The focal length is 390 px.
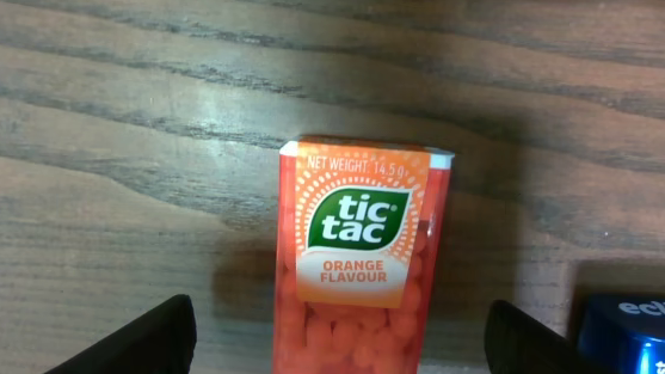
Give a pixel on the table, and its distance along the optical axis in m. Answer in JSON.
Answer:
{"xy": [137, 143], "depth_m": 0.100}

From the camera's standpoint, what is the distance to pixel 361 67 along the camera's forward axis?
0.312 ft

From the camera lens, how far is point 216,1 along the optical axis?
9.3 centimetres

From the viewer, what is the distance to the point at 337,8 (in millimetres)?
92

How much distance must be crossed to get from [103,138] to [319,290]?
0.224 ft

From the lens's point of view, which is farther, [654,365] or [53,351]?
[53,351]

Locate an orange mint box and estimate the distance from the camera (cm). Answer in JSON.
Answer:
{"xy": [358, 227], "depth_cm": 8.8}

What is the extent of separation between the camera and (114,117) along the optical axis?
0.325ft

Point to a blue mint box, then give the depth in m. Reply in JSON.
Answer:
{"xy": [658, 335], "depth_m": 0.086}

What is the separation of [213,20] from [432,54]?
0.054 m

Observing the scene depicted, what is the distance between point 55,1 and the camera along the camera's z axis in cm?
9.4

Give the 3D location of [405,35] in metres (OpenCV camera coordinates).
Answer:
(0.018, -0.037, 0.093)

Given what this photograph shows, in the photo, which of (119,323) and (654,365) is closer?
(654,365)

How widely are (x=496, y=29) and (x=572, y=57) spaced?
20 mm

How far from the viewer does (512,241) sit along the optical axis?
10.3cm

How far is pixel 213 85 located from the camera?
0.097 m

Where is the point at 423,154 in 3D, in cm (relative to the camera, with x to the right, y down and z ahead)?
(2.0, -0.7, 8.4)

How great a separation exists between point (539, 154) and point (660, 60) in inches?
1.40

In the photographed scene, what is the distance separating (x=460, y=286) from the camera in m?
0.106
